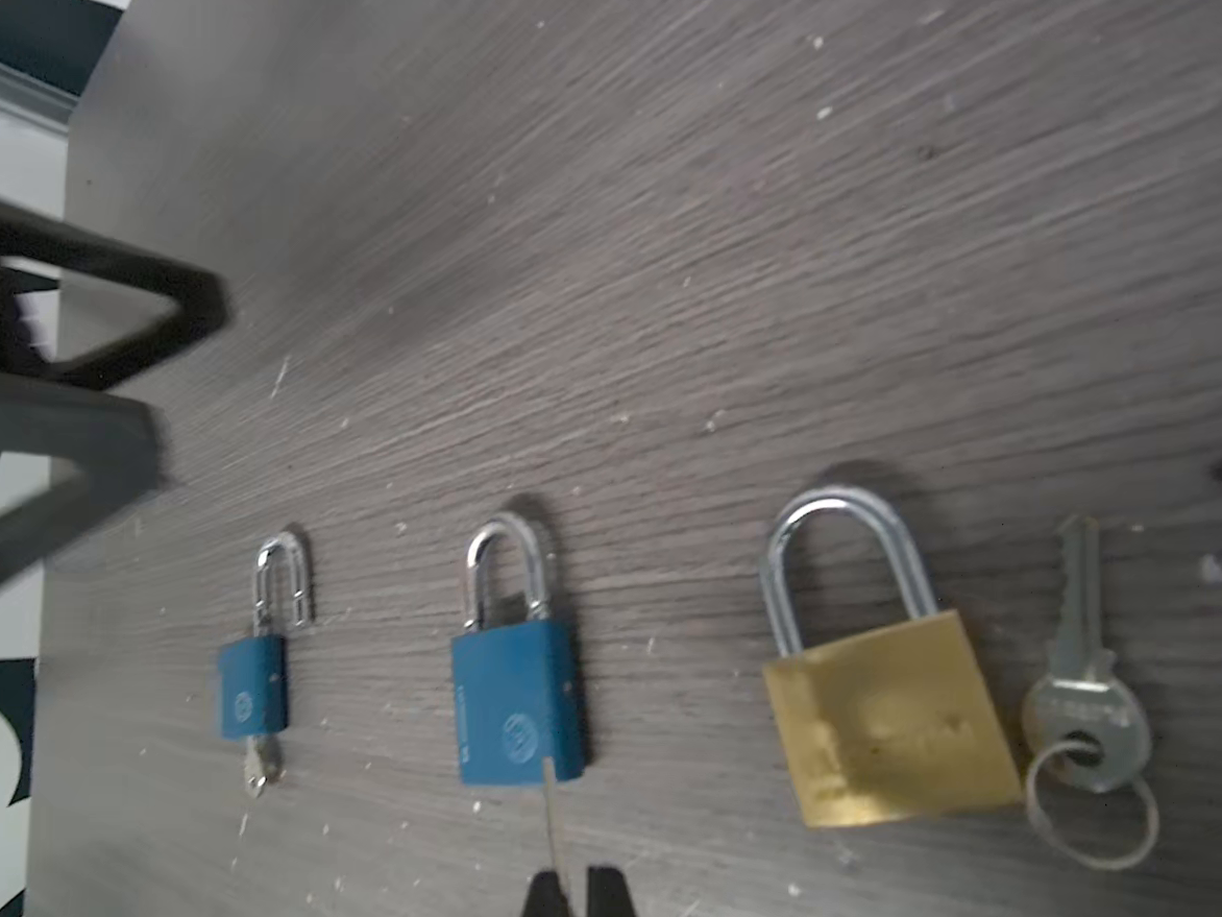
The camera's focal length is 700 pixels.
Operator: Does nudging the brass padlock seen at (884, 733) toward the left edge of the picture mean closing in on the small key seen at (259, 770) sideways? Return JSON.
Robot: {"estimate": "yes"}
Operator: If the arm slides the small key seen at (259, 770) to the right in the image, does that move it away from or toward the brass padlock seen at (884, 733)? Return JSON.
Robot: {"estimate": "toward"}
